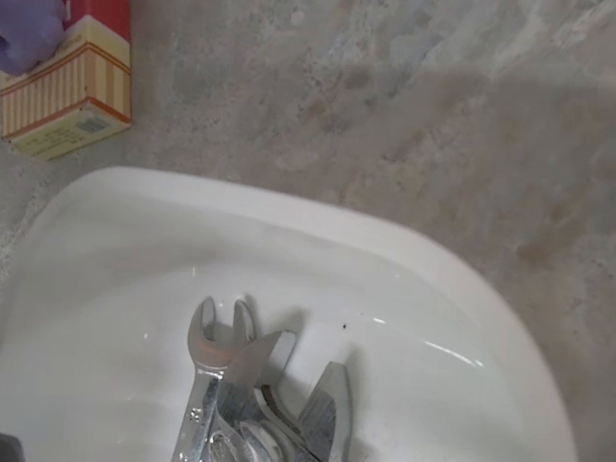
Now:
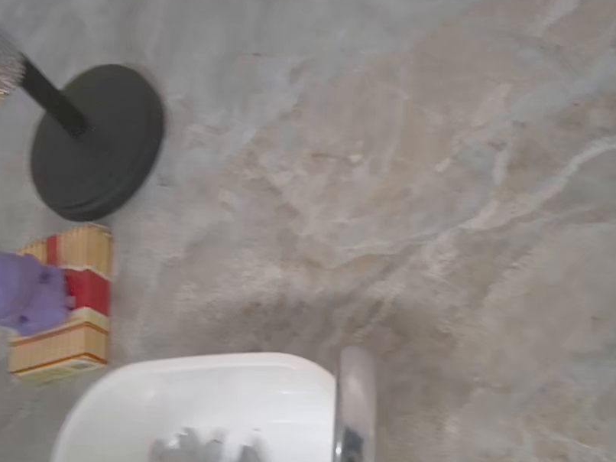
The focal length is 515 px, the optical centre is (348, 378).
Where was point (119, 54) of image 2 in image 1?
out of view
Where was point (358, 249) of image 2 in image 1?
out of view
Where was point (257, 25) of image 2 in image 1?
out of view
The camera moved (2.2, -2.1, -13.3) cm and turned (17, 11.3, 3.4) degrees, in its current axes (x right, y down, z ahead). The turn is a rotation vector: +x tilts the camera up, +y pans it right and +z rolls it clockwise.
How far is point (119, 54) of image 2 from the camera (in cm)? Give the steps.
Match in image 1: out of view, so can't triangulate
Depth by eye ≈ 41.8 cm
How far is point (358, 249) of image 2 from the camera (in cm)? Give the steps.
Match in image 1: out of view, so can't triangulate
Depth by eye ≈ 30.6 cm
